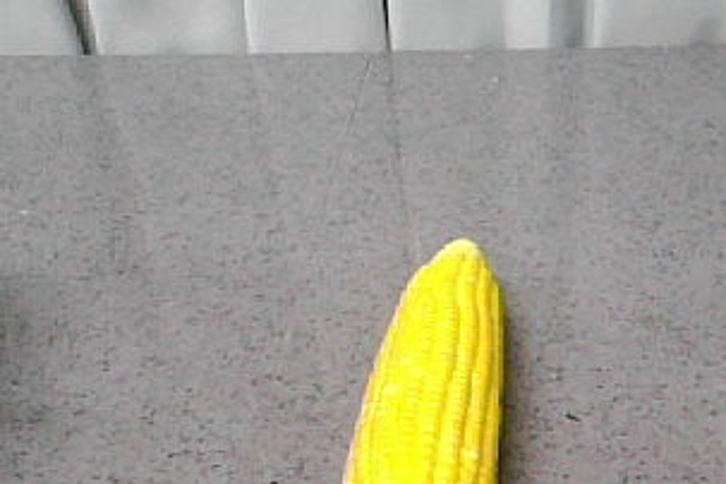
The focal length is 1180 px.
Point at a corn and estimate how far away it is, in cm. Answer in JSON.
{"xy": [420, 478], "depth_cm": 37.7}
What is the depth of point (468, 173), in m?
0.628
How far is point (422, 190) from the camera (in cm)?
61.6
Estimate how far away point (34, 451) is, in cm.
46.4
